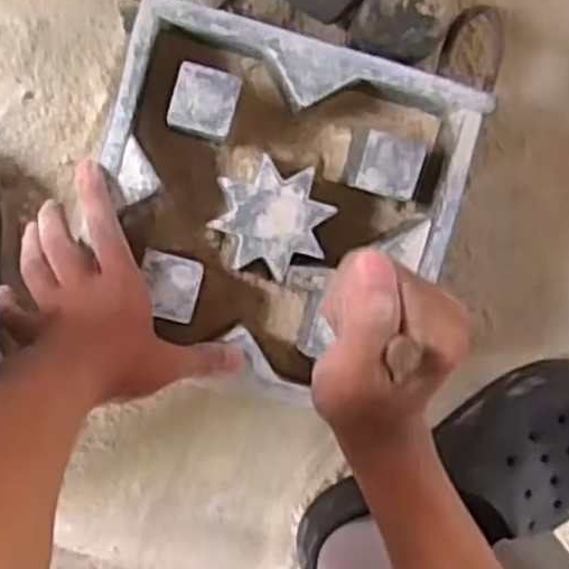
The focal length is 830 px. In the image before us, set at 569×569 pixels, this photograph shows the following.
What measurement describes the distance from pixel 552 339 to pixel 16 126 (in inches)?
18.05

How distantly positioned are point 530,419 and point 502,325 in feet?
0.329

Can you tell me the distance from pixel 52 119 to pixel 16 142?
0.032 m

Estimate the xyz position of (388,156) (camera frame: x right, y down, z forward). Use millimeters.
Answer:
(66, -81, 527)

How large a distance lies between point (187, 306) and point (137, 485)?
0.210m

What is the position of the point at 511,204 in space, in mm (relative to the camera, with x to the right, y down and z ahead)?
(185, -65, 680)

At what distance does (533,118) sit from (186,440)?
0.381 meters

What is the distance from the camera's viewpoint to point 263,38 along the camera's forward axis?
0.515 meters

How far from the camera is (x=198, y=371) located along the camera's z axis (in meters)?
0.497

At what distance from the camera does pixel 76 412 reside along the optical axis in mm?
358

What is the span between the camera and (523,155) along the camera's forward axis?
2.217ft

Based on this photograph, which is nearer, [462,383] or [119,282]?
[119,282]

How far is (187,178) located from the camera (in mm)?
568

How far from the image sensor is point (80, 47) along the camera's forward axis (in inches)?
24.66

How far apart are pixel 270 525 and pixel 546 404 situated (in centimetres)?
23.8

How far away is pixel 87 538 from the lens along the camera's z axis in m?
0.653

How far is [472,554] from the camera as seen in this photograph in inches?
15.33

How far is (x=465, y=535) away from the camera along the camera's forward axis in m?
0.396

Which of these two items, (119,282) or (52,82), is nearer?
(119,282)

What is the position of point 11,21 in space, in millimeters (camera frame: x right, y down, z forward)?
(-204, -196, 616)
